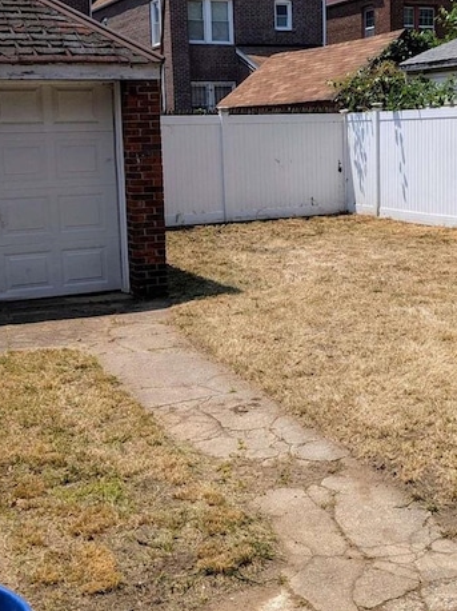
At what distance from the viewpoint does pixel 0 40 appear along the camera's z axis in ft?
29.8

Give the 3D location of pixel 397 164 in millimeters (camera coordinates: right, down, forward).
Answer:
(3159, -2623, 16201)

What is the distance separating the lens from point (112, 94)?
9839mm

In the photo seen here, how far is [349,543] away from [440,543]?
0.40m

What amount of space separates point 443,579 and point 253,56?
29558mm

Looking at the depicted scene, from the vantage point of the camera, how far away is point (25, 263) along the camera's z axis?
32.7ft

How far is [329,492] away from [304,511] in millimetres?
253

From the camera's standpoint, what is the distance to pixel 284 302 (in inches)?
363

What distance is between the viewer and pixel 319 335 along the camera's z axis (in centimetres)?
772

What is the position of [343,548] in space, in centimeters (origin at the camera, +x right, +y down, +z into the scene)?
(51, 108, 401)

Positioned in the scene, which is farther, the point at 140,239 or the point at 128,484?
the point at 140,239

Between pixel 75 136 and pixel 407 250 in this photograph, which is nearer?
pixel 75 136

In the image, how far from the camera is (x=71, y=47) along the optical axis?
928 centimetres

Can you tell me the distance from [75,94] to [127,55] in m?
0.77

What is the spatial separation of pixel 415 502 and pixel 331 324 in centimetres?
374

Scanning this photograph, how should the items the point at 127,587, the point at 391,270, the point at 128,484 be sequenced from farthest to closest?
1. the point at 391,270
2. the point at 128,484
3. the point at 127,587

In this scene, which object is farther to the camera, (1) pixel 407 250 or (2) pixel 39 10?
(1) pixel 407 250

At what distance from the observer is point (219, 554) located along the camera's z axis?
3.94 m

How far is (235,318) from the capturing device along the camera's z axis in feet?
28.2

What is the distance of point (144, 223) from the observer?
32.7ft

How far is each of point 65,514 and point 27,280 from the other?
595cm

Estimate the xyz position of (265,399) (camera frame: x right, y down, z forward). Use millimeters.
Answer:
(260, 641, 6142)

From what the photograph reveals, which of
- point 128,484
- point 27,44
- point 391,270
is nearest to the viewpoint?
point 128,484
